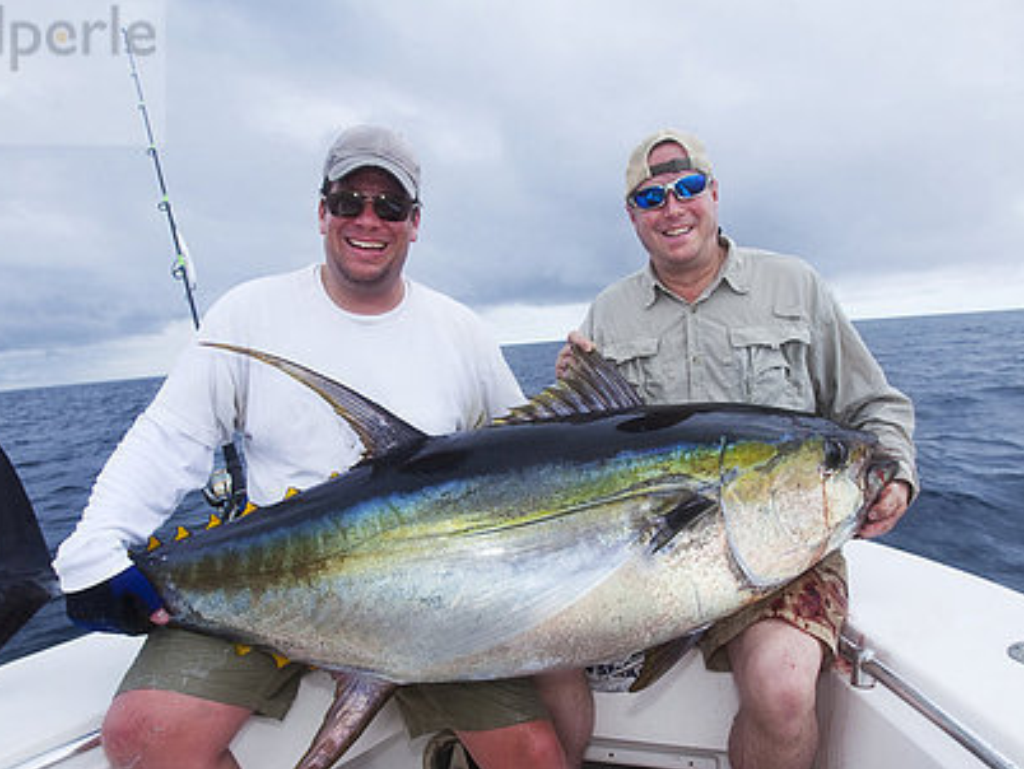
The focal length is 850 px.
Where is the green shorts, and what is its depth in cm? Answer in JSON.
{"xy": [281, 686], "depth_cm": 122.0}
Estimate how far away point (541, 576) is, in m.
1.078
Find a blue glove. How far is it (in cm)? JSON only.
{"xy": [115, 604], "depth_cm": 116.0}
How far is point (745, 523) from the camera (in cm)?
109.8
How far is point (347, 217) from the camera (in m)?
1.435
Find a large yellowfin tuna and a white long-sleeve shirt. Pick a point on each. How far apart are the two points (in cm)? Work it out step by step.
Large yellowfin tuna: pixel (518, 546), depth ≈ 109.6 cm
White long-sleeve shirt: pixel (278, 408), depth ≈ 141.3 cm
Offset across the image ≈ 45.6 cm
Depth offset = 141.3 - 109.6 = 31.7 cm
Straight-line distance = sqrt(offset across the image^2 + depth offset^2) = sqrt(45.6^2 + 31.7^2) = 55.5 cm
